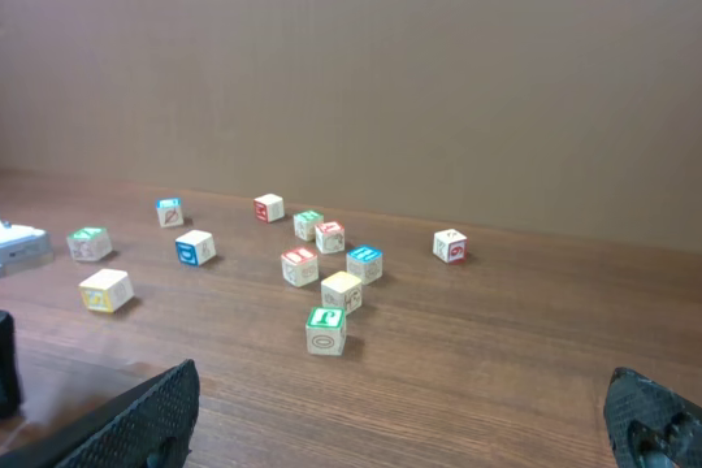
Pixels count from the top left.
Question: Is the gripper's left side, from the camera's view, the side facing the small wooden cube at x=104, y=287?
Answer: yes

Question: If a spotlight sweeping sideways lit the small wooden cube at x=104, y=287 first and then the red-faced cube at x=449, y=239, which way was it moving, right or left?
Answer: right

Question: Swiping on a touchscreen showing this image from the red-faced cube at x=449, y=239 straight over to the yellow-faced cube at x=342, y=285, would the swipe go right or left?
Answer: left

